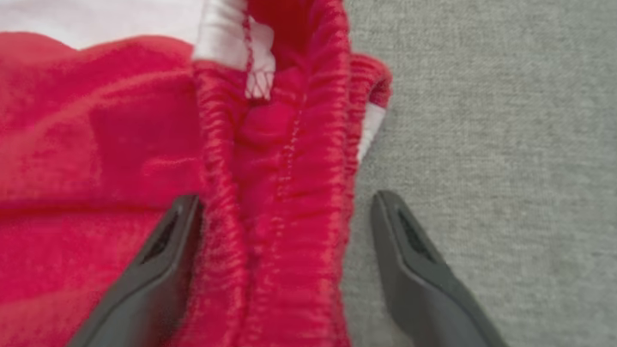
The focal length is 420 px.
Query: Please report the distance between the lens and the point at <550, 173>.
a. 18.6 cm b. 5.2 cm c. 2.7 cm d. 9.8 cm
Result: d
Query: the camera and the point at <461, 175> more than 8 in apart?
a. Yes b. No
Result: b
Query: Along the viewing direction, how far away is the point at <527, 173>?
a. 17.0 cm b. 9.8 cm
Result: b
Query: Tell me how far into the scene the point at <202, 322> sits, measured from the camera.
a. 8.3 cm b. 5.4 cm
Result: a
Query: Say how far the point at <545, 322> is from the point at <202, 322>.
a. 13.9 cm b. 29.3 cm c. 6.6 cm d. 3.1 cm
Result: c
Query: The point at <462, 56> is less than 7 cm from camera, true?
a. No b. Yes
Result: a
